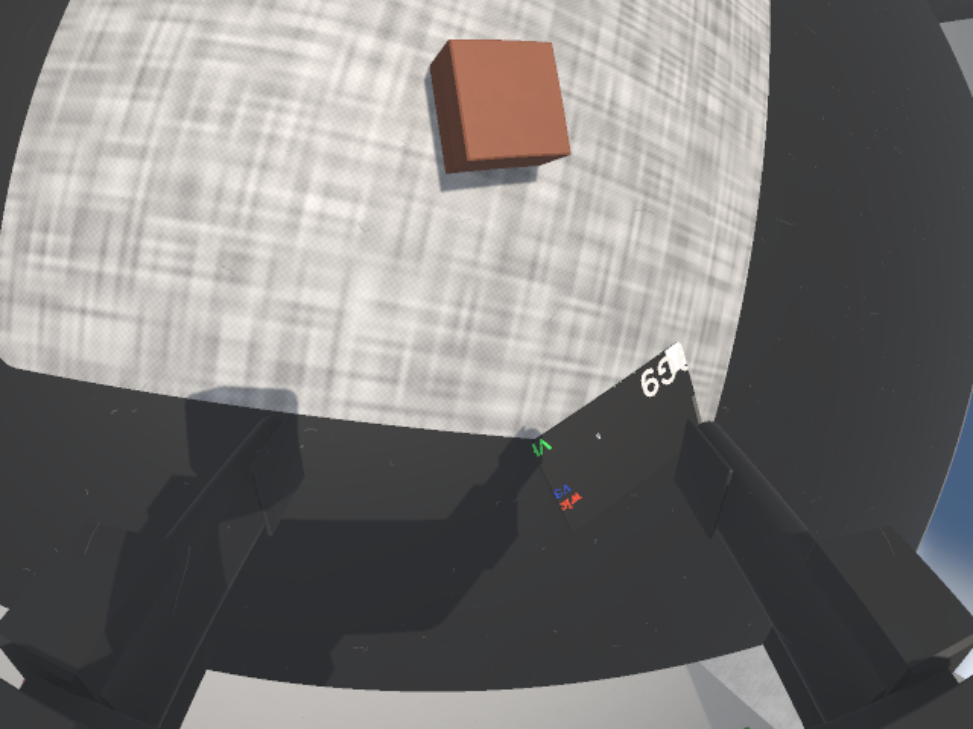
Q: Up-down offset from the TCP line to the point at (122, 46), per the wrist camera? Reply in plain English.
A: Estimate: 123 mm up.
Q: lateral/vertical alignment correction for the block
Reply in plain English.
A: 3 mm to the right and 86 mm up.
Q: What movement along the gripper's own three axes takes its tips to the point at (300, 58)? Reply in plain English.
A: Estimate: 63 mm to the left, 109 mm up and 63 mm forward.
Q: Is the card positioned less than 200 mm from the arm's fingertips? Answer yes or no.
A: yes
